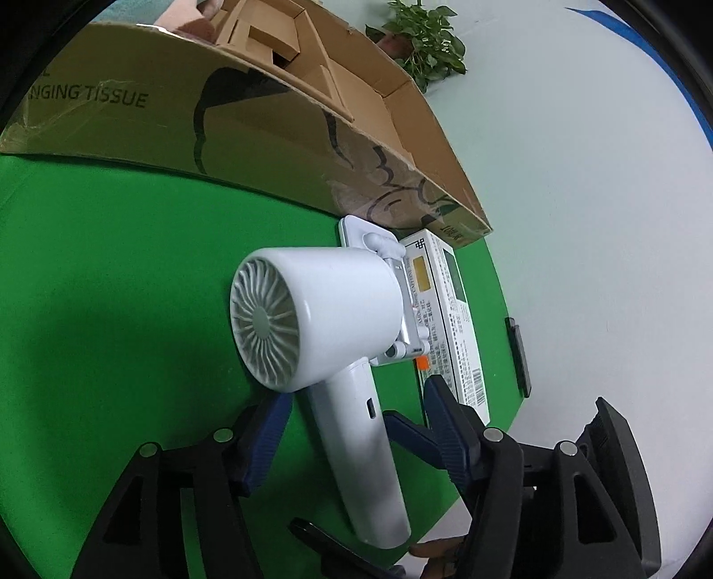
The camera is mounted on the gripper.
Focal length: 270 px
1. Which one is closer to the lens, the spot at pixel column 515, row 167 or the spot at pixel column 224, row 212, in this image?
The spot at pixel column 224, row 212
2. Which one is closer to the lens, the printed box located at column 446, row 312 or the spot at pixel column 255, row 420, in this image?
The spot at pixel column 255, row 420
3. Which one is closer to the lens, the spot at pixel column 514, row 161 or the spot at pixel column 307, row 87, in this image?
The spot at pixel column 307, row 87
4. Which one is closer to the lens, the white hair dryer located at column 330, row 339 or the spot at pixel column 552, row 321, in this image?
The white hair dryer located at column 330, row 339
